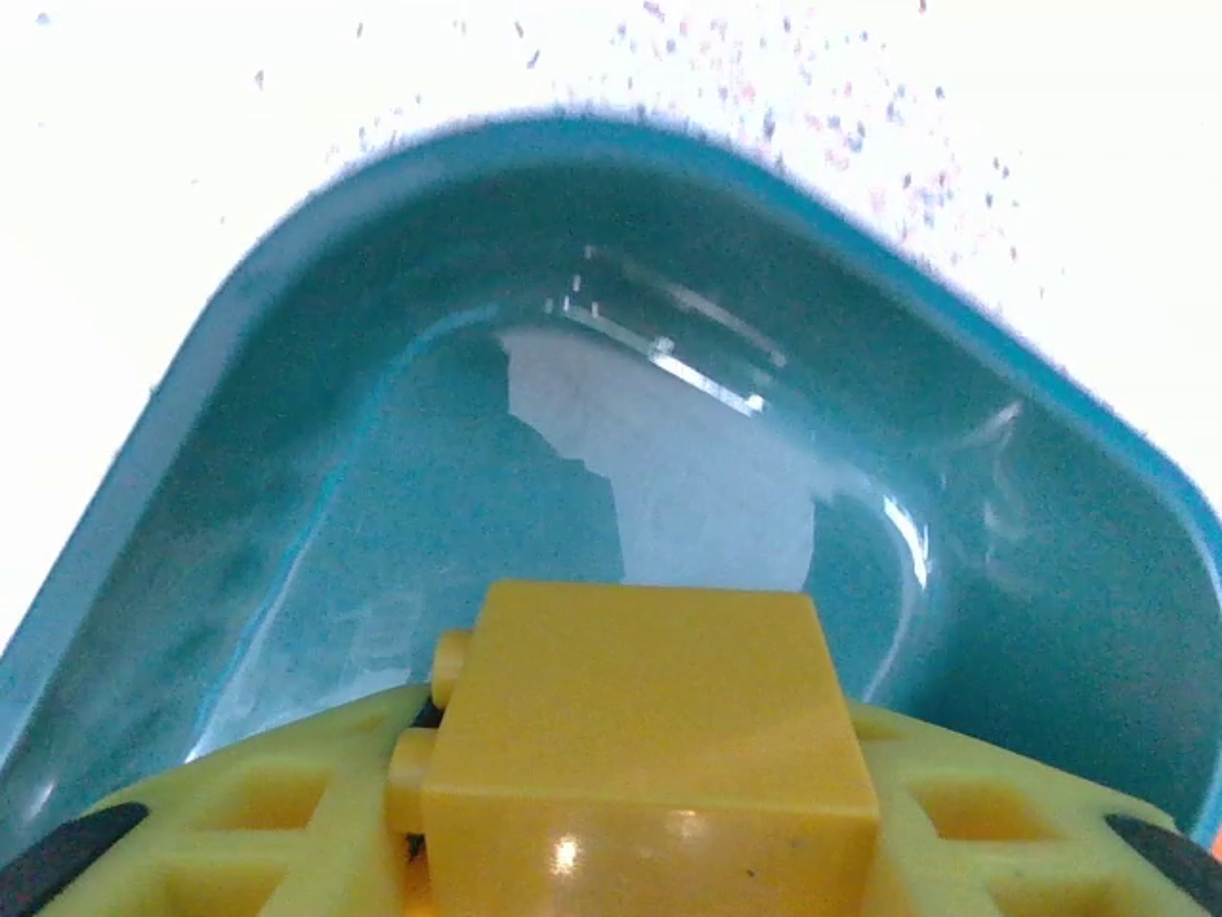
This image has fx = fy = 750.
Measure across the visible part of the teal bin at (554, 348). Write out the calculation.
Real size ≈ 14.4 cm
Opposite edges: (100, 492), (1180, 475)
Apparent size = √((1180 - 100)² + (492 - 475)²) = 1080 px
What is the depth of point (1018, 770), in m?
0.069
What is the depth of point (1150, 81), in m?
0.179
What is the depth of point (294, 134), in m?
0.134
